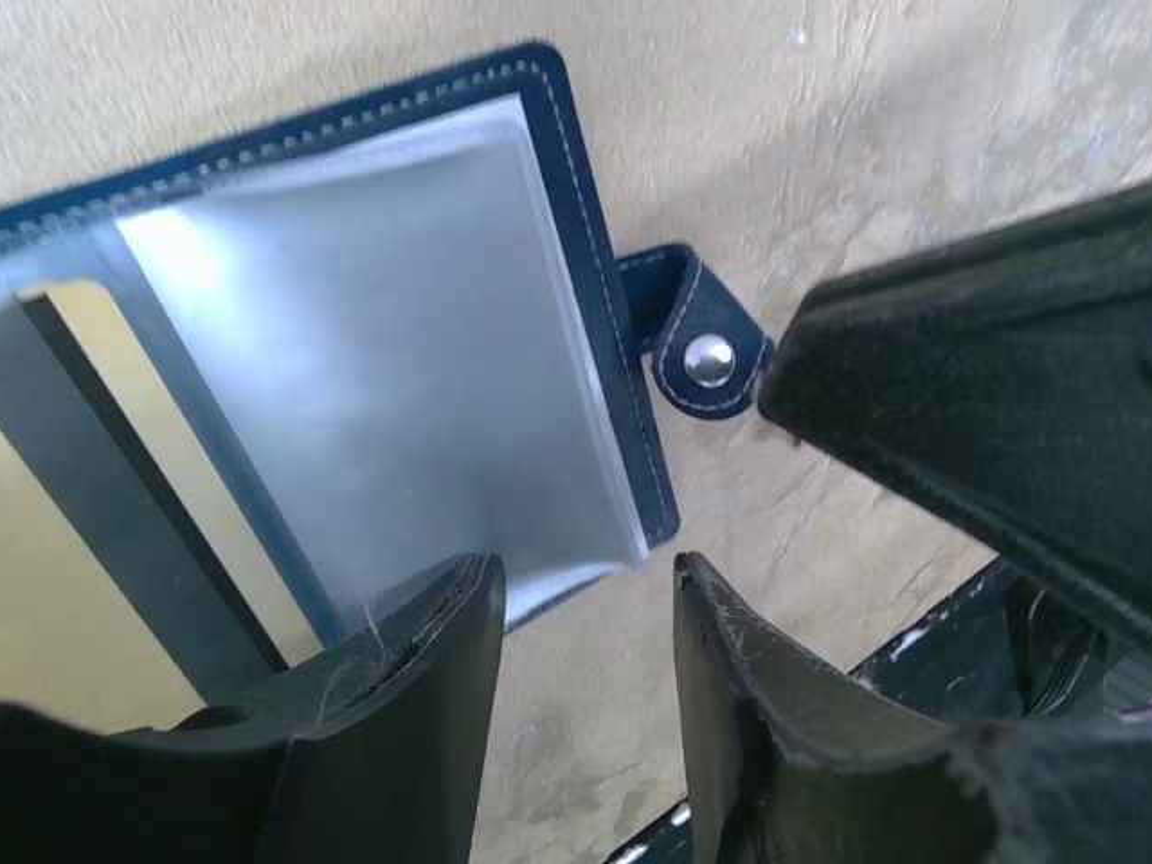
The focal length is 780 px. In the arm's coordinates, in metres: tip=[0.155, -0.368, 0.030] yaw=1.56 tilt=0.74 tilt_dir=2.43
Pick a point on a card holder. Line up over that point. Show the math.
Card holder: pixel (393, 319)
Spot straight below the gripper: (547, 539)
Offset right in the image ≈ -0.029 m
Offset up in the image ≈ 0.048 m
Image right, in the arm's axes = (cos(yaw), sin(yaw)) = (cos(1.56), sin(1.56)) = (0.011, 1.000)
Image up, in the arm's axes = (-sin(yaw), cos(yaw)) = (-1.000, 0.011)
Move = offset right × image right + offset up × image up = -0.029 × (0.011, 1.000) + 0.048 × (-1.000, 0.011) = (-0.048, -0.028) m
Goal = tip + move = (0.155, -0.368) + (-0.048, -0.028) = (0.107, -0.396) m
Distance to move = √((-0.048)² + (-0.028)²) = 0.056 m
Lined up already (within 0.02 m)? 0.056 ≥ 0.02, so no
